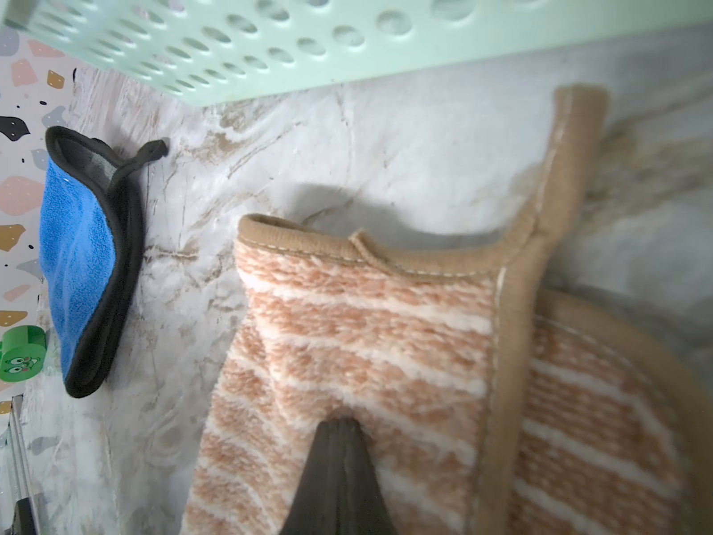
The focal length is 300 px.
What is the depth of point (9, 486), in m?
0.45
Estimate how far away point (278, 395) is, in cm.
10.6
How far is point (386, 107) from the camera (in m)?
0.10
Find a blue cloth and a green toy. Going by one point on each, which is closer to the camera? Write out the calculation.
Blue cloth: pixel (76, 244), depth ≈ 25.0 cm
Green toy: pixel (20, 350), depth ≈ 36.2 cm
Comparison: 25.0 < 36.2
Closer: blue cloth
